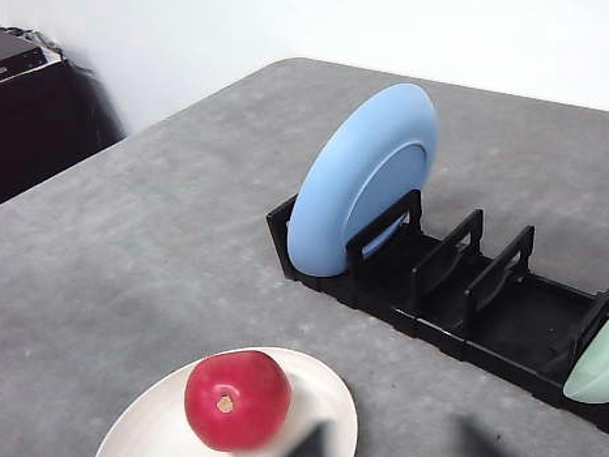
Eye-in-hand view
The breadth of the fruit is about 3 inches.
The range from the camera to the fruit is 16 inches.
